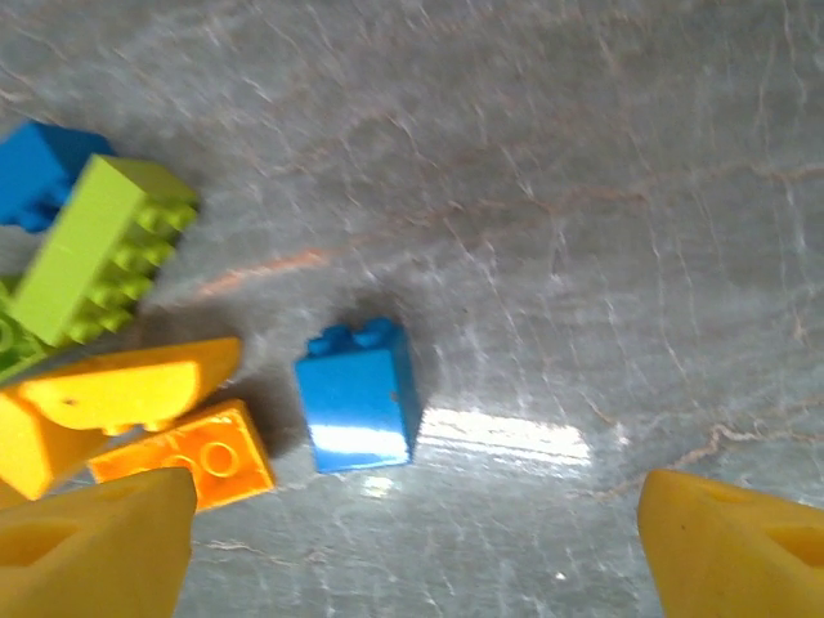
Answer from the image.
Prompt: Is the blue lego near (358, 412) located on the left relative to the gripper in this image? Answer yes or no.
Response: Yes

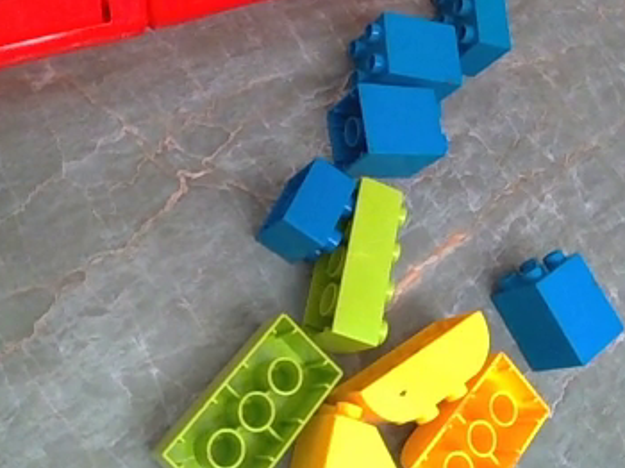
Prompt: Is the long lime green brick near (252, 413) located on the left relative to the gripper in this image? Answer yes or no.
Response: Yes

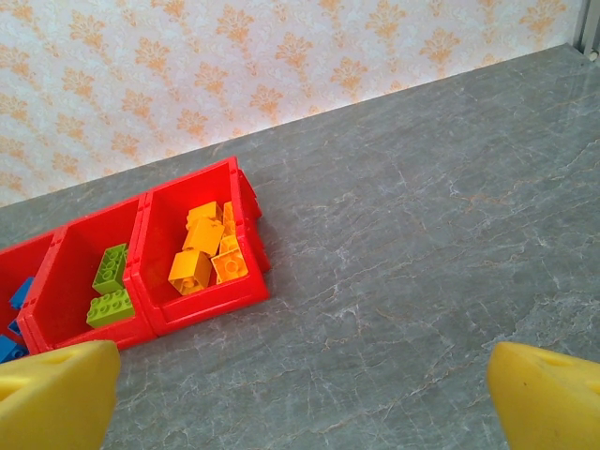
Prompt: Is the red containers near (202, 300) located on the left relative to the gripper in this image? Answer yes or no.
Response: Yes

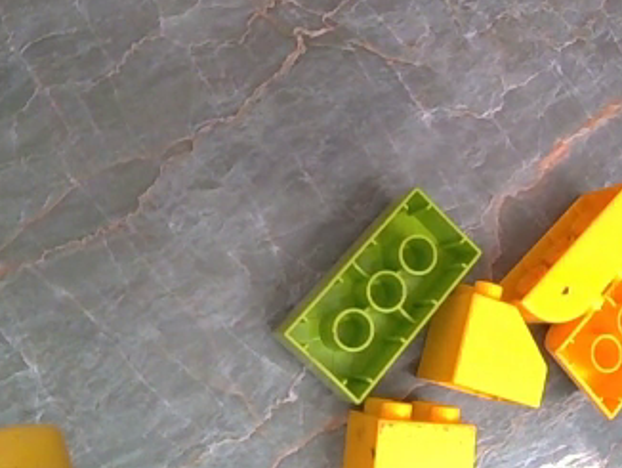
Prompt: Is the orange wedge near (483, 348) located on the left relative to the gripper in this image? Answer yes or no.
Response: No

